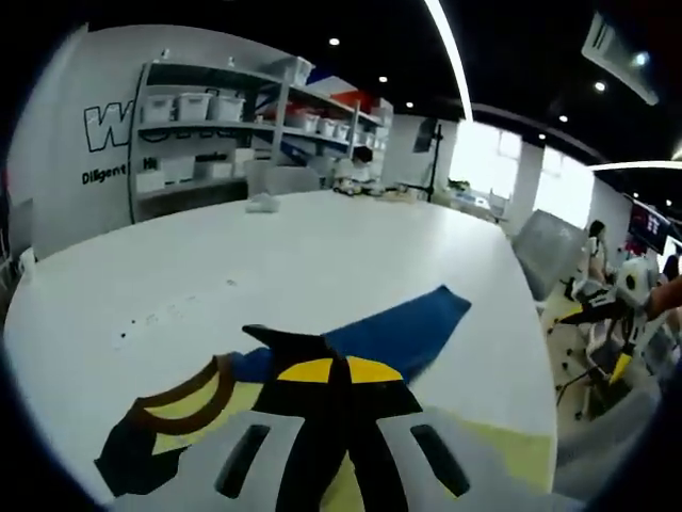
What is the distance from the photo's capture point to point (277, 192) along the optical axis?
121.0 cm

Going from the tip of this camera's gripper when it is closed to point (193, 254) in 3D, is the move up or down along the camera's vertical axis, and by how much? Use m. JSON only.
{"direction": "up", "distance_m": 0.053}

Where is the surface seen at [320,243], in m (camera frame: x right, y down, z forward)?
(-0.069, -0.032, 0.607)

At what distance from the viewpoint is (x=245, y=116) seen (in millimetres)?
2237

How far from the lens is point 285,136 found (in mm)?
2846

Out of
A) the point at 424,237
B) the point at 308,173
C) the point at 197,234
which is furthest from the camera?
the point at 308,173

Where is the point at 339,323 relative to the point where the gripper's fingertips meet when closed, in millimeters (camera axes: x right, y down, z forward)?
(-7, 52, 207)

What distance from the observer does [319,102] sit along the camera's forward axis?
2.711 m

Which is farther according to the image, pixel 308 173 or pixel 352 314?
pixel 308 173

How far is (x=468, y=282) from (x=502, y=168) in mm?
5422

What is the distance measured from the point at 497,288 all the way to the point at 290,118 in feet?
9.627

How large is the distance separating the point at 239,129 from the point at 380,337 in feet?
8.566

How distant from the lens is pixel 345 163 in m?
2.372

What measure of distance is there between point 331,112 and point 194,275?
3.836m

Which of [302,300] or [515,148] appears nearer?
[302,300]

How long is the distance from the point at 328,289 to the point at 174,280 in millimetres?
307

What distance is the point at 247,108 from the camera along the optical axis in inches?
86.60

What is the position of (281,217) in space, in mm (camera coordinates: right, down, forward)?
(-230, -138, 787)

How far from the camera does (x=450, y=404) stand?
0.208 metres

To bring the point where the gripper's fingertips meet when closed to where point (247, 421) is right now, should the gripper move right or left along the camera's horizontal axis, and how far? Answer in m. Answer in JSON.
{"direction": "left", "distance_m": 0.028}

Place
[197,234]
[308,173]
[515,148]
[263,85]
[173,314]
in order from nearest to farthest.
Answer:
[173,314]
[197,234]
[308,173]
[263,85]
[515,148]

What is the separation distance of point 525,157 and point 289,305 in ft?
20.027

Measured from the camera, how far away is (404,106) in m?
4.683

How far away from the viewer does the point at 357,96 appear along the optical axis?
3.897 m

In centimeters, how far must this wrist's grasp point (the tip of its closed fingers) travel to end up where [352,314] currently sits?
23.5

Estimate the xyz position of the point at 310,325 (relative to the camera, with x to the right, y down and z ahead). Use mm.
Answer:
(-51, 103, 318)

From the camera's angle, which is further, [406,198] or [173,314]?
[406,198]
